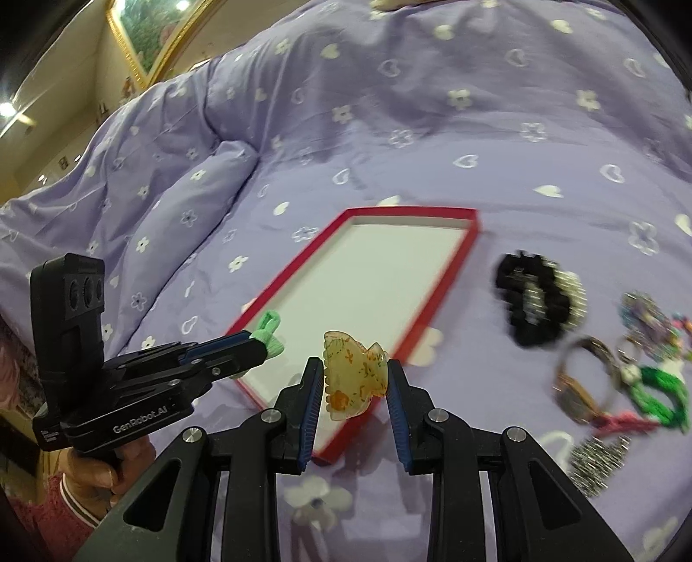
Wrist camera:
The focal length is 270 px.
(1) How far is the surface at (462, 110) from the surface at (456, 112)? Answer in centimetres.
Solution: 1.3 centimetres.
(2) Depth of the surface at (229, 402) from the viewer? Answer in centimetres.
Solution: 24.9 centimetres.
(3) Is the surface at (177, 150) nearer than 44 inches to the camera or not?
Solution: Yes.
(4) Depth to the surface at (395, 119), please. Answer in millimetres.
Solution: 418 millimetres.
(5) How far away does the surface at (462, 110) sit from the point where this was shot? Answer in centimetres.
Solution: 35.1 centimetres.
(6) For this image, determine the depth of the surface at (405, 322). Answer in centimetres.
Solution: 23.8 centimetres.
